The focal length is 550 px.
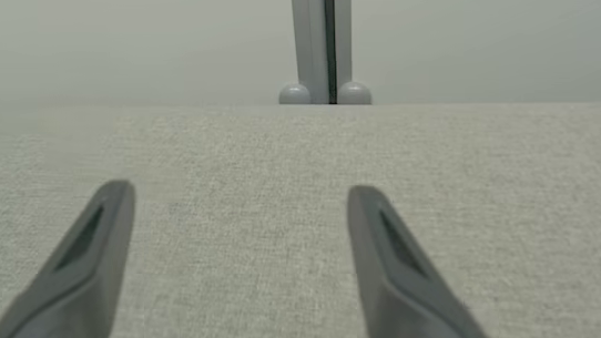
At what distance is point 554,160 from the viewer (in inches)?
11.33

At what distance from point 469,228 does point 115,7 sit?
1.783 ft

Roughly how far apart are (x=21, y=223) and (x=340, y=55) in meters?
0.447

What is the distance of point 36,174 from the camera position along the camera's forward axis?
0.999ft

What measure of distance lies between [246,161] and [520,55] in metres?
0.419

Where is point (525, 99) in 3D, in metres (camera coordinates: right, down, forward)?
(0.248, -0.078, 0.629)

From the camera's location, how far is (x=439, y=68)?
0.625m

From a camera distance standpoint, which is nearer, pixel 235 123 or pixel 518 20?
pixel 235 123

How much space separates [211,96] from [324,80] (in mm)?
144

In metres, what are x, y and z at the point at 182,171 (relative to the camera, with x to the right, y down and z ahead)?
(-0.066, 0.001, 0.296)

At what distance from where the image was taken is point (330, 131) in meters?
0.329

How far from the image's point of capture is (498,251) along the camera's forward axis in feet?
0.747

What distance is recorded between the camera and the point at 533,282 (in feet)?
0.697

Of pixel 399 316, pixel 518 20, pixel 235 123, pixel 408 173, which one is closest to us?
pixel 399 316

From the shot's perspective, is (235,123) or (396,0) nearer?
(235,123)

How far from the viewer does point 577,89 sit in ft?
2.007

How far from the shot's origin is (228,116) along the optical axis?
35.8 cm

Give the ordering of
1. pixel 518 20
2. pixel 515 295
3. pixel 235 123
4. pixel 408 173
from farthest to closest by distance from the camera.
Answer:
pixel 518 20, pixel 235 123, pixel 408 173, pixel 515 295

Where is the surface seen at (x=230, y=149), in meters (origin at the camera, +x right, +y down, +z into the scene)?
(-0.041, -0.012, 0.314)

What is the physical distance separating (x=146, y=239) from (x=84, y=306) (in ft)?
0.566

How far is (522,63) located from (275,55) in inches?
10.69

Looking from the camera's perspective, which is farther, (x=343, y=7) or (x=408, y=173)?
(x=343, y=7)

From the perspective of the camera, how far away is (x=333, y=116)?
13.69 inches
